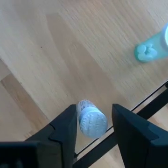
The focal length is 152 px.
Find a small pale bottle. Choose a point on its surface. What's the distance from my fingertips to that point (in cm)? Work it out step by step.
Where the fingertips would meet: pixel (97, 110), depth ≈ 10.9 cm
Small pale bottle: pixel (92, 125), depth ≈ 9.6 cm
Forward = object depth - fingertip depth = 9.6 - 10.9 = -1.3 cm
Right of the fingertips ≈ -0.4 cm
Down from the fingertips ≈ 0.8 cm
Straight-line distance = √(forward² + right² + down²) = √((-1.3)² + (-0.4)² + 0.8²) = 1.6 cm
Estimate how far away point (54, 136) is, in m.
0.062
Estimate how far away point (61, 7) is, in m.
0.167
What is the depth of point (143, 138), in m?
0.062
